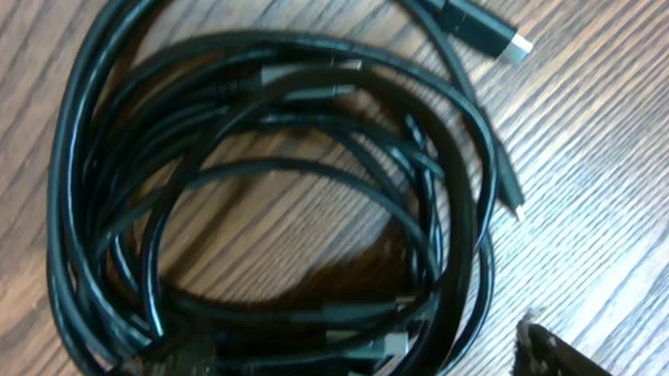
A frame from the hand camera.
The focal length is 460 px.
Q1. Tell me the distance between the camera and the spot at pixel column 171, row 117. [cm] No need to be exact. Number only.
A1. 14

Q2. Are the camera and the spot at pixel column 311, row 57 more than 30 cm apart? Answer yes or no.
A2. no

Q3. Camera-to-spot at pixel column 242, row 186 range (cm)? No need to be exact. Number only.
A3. 15

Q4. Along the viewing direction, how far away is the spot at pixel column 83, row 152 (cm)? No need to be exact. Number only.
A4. 13

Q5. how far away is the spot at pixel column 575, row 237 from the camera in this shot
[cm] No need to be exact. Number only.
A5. 16

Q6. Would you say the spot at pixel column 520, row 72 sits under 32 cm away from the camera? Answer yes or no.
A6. yes

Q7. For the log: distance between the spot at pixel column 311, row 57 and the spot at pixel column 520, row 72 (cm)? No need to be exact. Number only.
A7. 7

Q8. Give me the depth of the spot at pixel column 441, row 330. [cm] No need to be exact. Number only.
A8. 15

